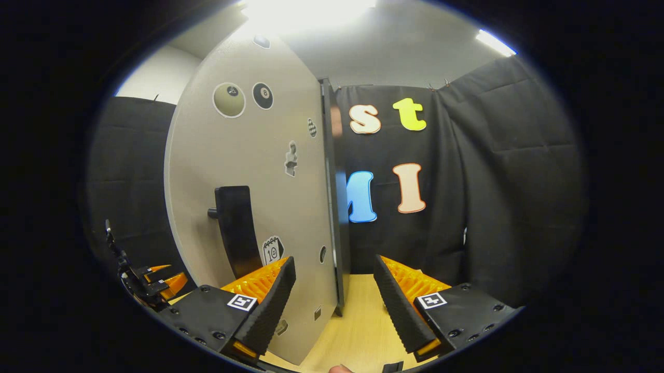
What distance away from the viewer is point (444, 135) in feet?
2.531

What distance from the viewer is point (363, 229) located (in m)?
0.849

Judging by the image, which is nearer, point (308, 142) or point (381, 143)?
point (308, 142)

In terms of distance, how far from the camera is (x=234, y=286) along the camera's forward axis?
0.254ft

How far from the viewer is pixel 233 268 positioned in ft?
0.342

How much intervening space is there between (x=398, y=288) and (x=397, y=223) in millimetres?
814

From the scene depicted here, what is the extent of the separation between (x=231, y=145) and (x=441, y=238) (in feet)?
3.302

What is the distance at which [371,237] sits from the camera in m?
0.844

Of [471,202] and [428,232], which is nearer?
[471,202]

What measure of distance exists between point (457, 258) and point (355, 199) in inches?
29.60

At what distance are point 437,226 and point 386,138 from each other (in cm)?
63.3

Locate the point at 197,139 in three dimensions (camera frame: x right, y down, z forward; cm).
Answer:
(-12.1, -5.2, 10.4)

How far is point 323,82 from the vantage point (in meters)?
0.379

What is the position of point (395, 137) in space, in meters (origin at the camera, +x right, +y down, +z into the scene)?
(0.353, -0.342, 0.854)

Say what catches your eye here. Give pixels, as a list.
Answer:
- handle (236, 230)

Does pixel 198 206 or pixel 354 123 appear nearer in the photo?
pixel 198 206

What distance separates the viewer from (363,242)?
2.782 ft

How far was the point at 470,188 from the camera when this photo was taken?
63.0 centimetres
